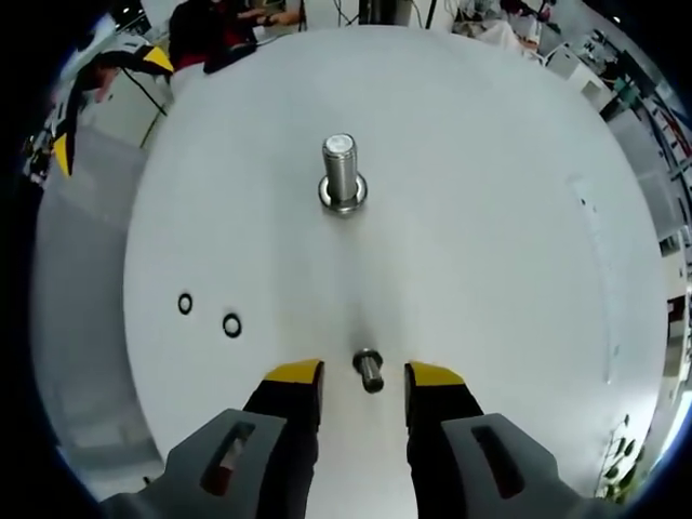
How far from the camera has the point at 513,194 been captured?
18.1cm

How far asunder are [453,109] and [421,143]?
86mm

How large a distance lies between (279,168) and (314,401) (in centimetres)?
18.5

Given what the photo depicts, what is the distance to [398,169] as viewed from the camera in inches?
7.26

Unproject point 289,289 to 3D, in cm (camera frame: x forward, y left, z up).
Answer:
(16.2, 4.7, -1.8)

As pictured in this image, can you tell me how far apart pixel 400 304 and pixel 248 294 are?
0.11 m

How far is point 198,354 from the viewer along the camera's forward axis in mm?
149

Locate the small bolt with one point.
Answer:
[369, 370]

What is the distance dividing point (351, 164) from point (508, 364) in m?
0.19

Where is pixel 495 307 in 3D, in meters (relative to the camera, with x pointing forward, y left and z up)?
(0.157, -0.114, -0.035)

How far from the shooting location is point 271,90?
0.715 ft

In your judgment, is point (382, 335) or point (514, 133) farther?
point (514, 133)

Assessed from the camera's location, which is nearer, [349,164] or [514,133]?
[349,164]

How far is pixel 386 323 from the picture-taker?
156mm

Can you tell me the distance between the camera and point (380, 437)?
0.14 m

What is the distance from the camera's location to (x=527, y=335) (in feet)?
0.49

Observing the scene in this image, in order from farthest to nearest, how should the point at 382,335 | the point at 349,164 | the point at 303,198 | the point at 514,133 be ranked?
the point at 514,133 > the point at 303,198 > the point at 382,335 > the point at 349,164

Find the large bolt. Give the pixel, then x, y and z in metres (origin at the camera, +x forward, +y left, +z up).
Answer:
(343, 173), at (0.126, 0.006, 0.053)

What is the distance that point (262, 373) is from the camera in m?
0.15
